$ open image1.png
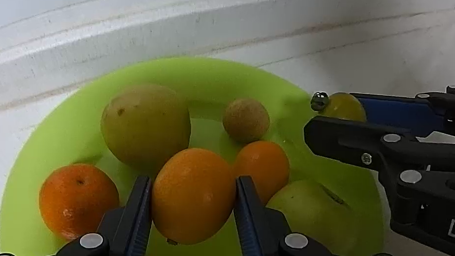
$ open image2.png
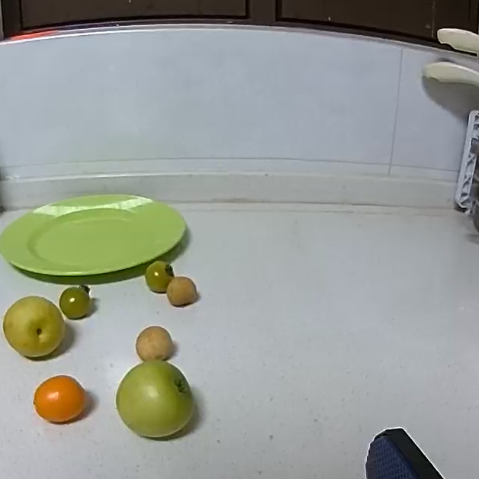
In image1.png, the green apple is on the right.
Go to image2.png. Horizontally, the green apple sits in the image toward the left.
